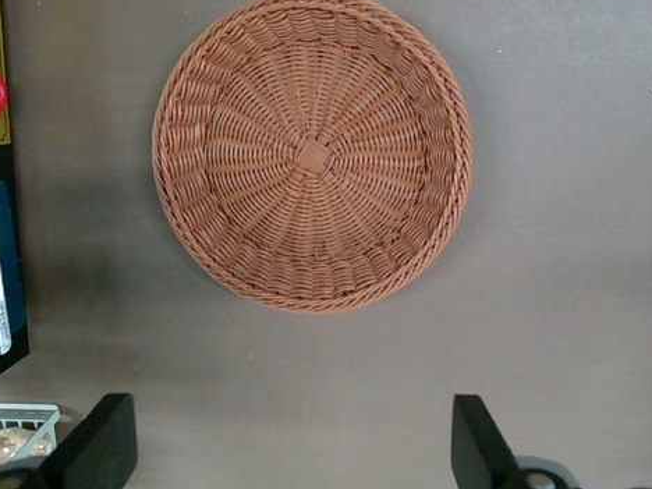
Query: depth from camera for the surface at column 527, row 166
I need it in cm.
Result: ~52.8 cm
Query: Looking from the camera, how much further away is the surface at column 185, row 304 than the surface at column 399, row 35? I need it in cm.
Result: ~14.8 cm
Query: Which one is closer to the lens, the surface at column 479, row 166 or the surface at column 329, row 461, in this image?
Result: The surface at column 479, row 166
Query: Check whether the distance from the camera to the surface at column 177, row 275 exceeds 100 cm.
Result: No
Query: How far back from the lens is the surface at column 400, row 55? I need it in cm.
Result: ~47.5 cm
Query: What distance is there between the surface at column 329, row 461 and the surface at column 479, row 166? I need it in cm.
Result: ~38.2 cm
